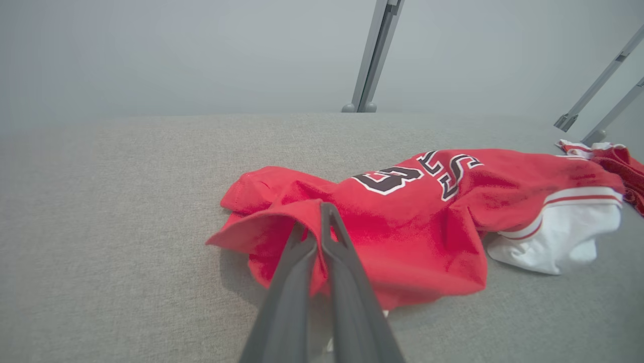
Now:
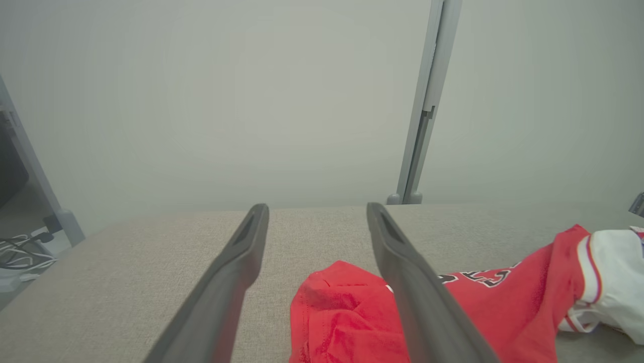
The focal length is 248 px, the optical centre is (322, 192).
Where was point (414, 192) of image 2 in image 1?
[369, 103]
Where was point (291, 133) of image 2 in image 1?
[229, 20]
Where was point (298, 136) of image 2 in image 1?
[239, 24]
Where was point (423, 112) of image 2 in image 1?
[388, 6]
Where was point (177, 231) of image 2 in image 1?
[89, 140]
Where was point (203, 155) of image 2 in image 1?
[112, 45]
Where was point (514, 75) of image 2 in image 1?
out of view
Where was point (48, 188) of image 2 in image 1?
out of view
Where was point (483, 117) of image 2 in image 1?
[447, 21]
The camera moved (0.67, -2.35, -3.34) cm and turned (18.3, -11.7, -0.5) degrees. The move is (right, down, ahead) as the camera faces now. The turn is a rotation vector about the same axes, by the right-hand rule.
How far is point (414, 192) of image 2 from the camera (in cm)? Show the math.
Match in image 1: (369, 103)
Lens distortion: small
Without the rotation = (369, 103) rotated by (-18.3, 11.7, 0.5) degrees = (421, 184)
Parallax in y = 184 − 192 = -8 px, too small to triangulate
Estimated depth ≈ 79.8 cm
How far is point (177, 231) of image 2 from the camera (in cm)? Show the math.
Match in image 1: (89, 140)
Lens distortion: too large to triangulate
Estimated depth ≈ 38.6 cm
